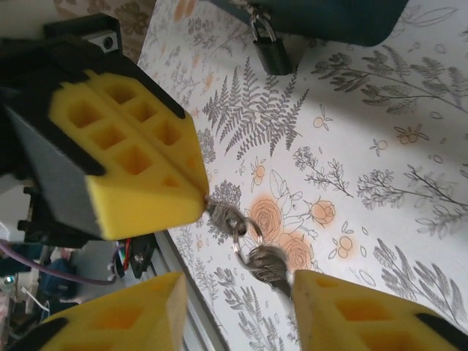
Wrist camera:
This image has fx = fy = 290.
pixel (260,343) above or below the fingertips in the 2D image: Below.
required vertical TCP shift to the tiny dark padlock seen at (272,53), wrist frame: Up by 6.4 centimetres.
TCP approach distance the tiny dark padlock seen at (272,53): 17.5 centimetres.
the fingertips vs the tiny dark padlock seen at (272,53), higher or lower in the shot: Lower.
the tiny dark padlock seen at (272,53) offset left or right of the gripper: Right by 2.9 centimetres.
